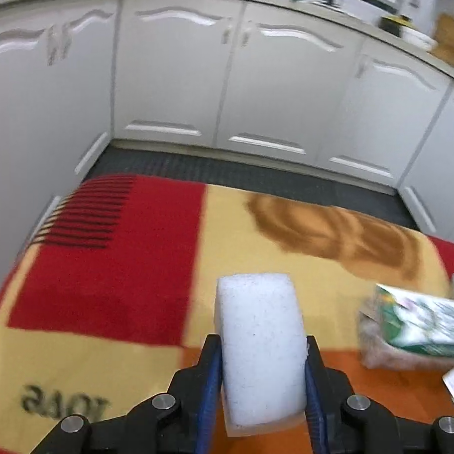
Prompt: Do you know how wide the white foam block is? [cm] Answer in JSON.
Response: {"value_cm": 3.0}

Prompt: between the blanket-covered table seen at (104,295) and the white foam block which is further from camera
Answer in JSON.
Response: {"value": "blanket-covered table"}

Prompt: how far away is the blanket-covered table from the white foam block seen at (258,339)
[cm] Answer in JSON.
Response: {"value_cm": 13.4}

